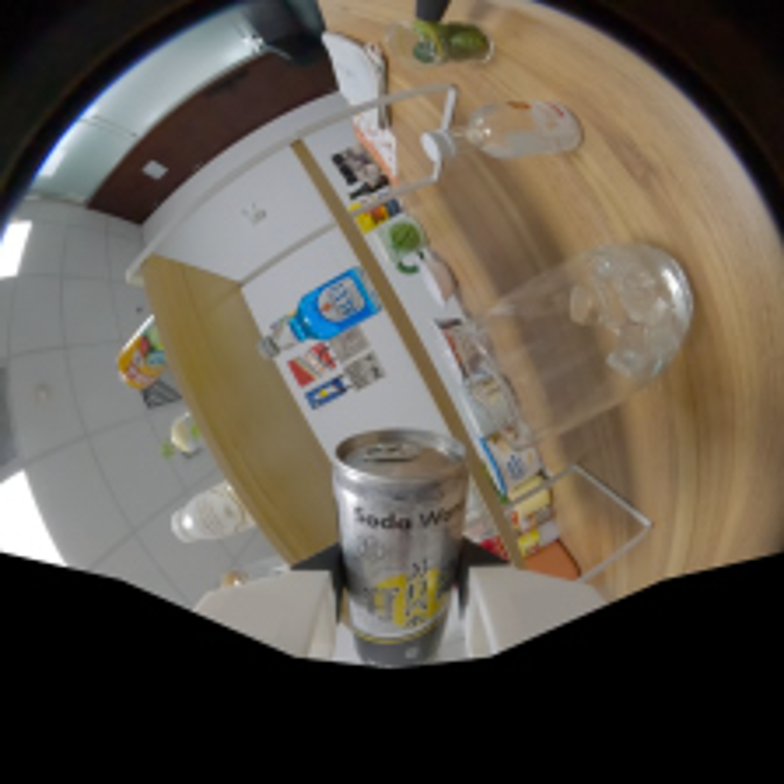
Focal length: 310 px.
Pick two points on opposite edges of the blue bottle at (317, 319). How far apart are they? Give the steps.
Real size ≈ 3.3 cm
Edges: (305, 298), (328, 338)
Size in pixels = √((328 - 305)² + (338 - 298)²) = 46 px
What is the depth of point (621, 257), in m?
0.10
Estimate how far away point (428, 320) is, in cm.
198.2
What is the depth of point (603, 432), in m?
0.28
